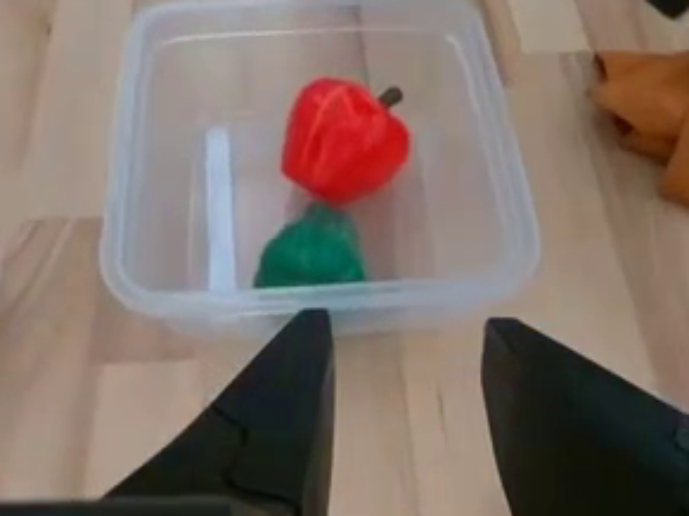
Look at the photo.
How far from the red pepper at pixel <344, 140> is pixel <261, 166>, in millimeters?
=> 64 millimeters
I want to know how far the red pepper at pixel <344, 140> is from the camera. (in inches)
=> 13.8 inches
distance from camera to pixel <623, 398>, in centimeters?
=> 8.2 centimeters
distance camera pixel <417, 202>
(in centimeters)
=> 39.1 centimeters
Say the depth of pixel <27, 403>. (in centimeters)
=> 32.9 centimeters
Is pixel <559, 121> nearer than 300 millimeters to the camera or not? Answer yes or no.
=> no
